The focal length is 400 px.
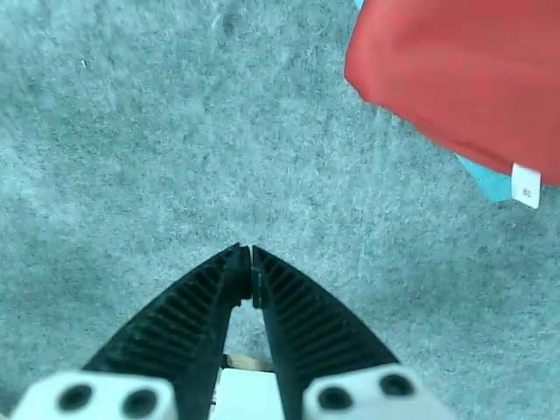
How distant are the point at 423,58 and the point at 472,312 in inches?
7.19

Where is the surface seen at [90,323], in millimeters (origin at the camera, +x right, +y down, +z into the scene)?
(-127, 82, 273)

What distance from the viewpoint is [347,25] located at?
189mm

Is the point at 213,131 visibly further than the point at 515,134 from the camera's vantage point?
Yes

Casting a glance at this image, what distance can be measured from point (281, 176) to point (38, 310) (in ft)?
0.629

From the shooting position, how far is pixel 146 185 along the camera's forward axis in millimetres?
229

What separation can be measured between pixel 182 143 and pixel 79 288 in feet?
0.414

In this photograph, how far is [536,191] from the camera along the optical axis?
160mm

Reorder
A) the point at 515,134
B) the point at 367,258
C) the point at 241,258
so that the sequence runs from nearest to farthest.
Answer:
1. the point at 241,258
2. the point at 515,134
3. the point at 367,258

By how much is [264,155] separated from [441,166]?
0.097 m

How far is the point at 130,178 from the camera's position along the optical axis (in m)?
0.228

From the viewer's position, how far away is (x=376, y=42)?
0.142 m

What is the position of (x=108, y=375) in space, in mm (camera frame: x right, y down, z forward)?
(-33, 34, 78)

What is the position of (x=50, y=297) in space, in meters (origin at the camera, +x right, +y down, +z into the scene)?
(-0.150, 0.062, 0.266)

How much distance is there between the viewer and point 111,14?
0.191 metres

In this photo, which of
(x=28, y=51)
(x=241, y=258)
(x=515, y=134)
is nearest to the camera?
(x=241, y=258)

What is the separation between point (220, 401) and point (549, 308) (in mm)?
229

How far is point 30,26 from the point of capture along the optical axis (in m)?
0.195

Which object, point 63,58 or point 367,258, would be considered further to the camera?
point 367,258

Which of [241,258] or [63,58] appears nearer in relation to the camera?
[241,258]

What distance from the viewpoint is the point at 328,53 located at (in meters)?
0.195

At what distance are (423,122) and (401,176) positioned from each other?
0.067 m

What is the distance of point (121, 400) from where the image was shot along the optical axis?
7.2 centimetres
